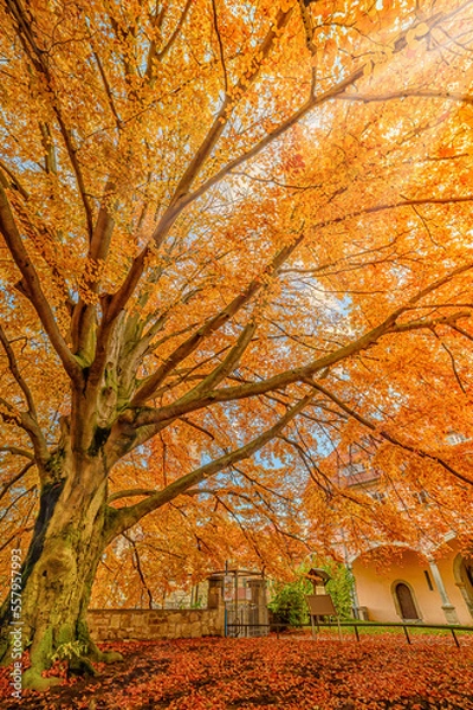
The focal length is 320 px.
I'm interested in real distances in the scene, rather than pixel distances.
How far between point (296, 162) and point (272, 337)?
361 cm

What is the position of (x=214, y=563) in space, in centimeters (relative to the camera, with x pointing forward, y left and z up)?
(752, 51, -488)

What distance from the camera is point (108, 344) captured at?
13.7ft

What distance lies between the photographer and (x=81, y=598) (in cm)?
438

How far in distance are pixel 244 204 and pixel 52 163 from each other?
3.54m

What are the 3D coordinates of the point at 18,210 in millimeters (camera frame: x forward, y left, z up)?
(4289, 2911, 1933)

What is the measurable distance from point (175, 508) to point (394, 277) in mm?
7473

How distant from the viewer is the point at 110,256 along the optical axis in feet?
17.6

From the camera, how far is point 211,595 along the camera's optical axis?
348 inches

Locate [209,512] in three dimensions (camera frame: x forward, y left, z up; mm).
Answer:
(7973, 660, -3916)

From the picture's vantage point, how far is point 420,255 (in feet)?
20.3

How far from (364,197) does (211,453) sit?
8.21 metres

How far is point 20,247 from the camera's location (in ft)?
10.6

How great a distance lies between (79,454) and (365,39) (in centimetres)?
627

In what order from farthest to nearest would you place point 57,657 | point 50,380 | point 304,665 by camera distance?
point 50,380 > point 304,665 > point 57,657

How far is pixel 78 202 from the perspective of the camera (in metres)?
5.60

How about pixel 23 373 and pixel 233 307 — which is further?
pixel 23 373

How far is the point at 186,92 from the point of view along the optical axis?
459 cm

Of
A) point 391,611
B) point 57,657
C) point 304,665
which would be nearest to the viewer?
point 57,657

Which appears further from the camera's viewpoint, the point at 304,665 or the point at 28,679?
the point at 304,665

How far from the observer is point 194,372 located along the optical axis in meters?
8.39

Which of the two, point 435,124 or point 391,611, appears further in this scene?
point 391,611

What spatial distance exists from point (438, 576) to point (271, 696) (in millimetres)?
14935
